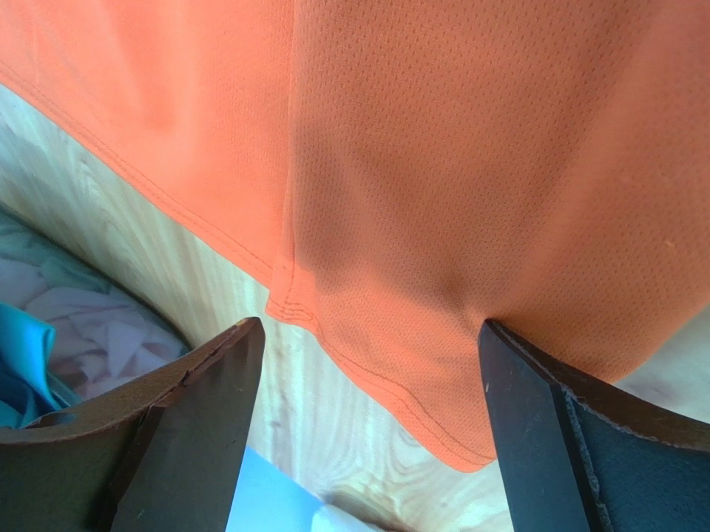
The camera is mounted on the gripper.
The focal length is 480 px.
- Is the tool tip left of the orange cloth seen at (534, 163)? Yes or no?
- yes
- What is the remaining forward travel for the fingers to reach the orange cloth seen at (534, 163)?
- 0.6 cm
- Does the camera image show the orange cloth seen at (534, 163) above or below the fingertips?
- above
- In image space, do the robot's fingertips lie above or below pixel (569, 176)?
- below
